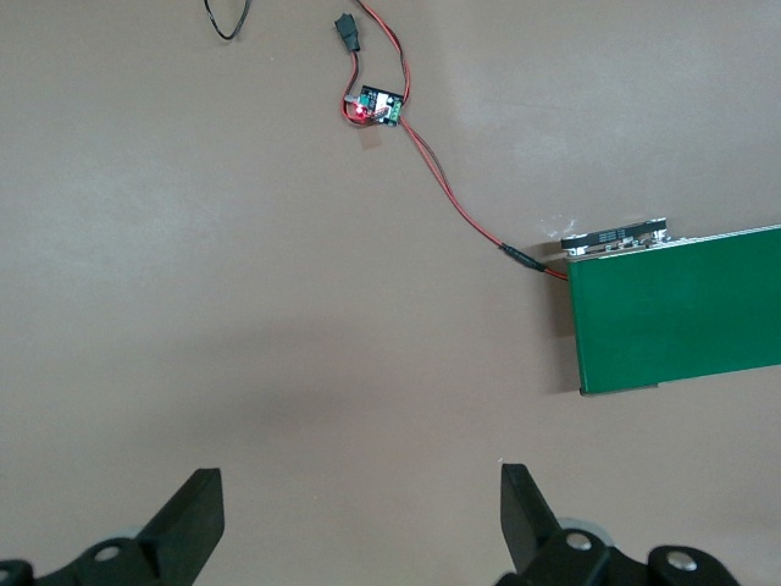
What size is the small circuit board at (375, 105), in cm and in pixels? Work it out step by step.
True size ≈ 5.1 cm
Edges: (356, 100), (399, 112)
Size in the image = √((399 - 356)² + (112 - 100)²) = 45 px
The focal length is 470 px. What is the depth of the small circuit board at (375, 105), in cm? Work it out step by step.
Distance from the camera = focal length · true size / size in the image = 470 · 5.1 / 45 = 53.3 cm
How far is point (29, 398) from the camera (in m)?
0.623
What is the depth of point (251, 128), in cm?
55.4
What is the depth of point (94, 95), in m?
0.554
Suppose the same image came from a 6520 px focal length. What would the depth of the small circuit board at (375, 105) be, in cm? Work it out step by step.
Distance from the camera = focal length · true size / size in the image = 6520 · 5.1 / 45 = 738.9 cm
